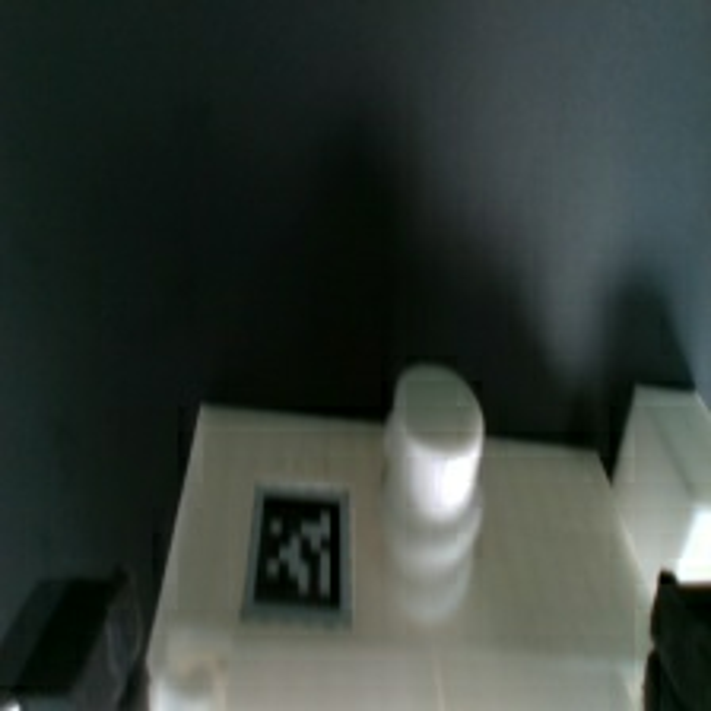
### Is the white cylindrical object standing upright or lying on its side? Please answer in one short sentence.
The white cylindrical object is standing upright.

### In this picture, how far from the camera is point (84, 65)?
About 0.116 metres from the camera.

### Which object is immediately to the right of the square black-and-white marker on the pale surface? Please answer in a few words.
A white, round-topped cylinder.

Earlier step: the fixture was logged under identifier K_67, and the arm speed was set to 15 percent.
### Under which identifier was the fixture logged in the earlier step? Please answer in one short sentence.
The fixture was logged under identifier K_67.

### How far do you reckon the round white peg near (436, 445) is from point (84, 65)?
I'd say 0.094 metres.

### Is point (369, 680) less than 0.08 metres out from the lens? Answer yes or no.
No

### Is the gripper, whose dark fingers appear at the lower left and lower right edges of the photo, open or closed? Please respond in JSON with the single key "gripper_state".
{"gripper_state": "open"}

